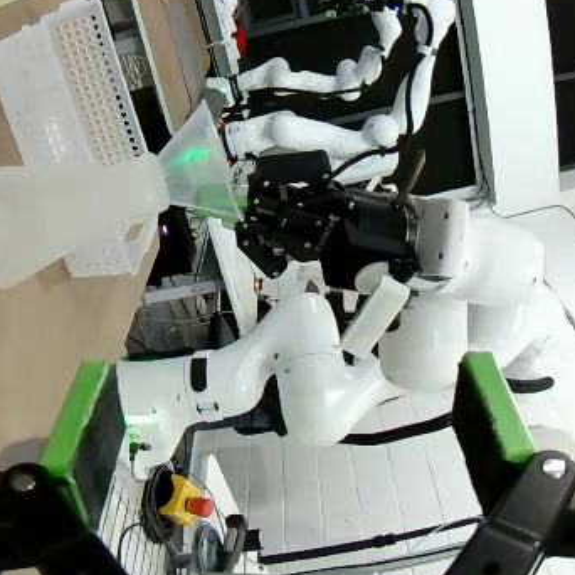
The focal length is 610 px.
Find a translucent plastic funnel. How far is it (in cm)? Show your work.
Pixel: (192, 158)
Edge pixels: (165, 177), (225, 161)
Size in pixels = sqrt((225 - 165)^2 + (177 - 161)^2) = 62 px
Actual size ≈ 4.7 cm
Depth = focal length * actual size / size in pixels = 610 * 4.7 / 62 = 46.2 cm
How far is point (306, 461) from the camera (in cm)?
321.7
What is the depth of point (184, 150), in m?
0.454
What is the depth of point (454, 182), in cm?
533.6
